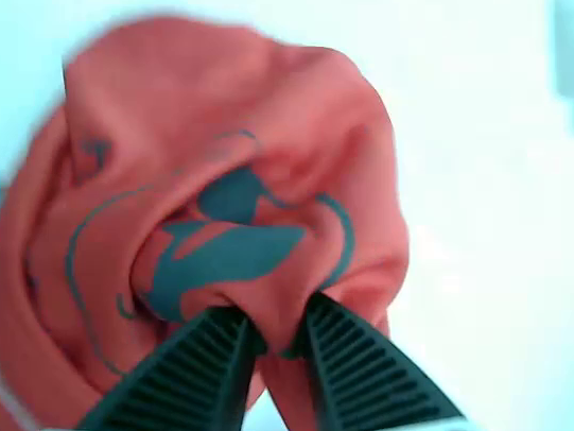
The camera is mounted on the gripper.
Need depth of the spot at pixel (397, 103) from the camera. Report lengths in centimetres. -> In this image, the depth of the spot at pixel (397, 103) is roughly 22.7cm.
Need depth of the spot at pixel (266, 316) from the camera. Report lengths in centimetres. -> In this image, the depth of the spot at pixel (266, 316) is roughly 12.0cm.
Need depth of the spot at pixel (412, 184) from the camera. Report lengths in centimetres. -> In this image, the depth of the spot at pixel (412, 184) is roughly 23.3cm.
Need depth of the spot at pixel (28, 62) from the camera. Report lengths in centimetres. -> In this image, the depth of the spot at pixel (28, 62) is roughly 23.9cm.
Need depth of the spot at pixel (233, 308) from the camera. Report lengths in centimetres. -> In this image, the depth of the spot at pixel (233, 308) is roughly 12.2cm.
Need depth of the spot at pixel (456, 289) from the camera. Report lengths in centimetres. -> In this image, the depth of the spot at pixel (456, 289) is roughly 24.0cm.
